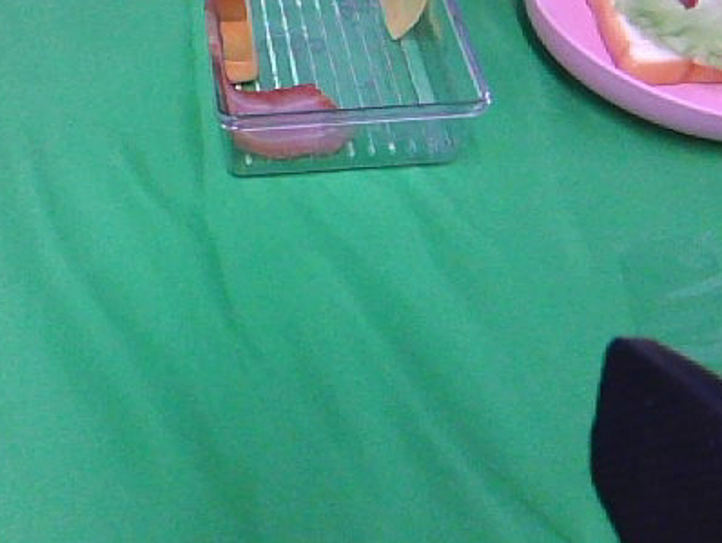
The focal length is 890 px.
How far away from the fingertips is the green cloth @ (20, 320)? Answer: 30.2 cm
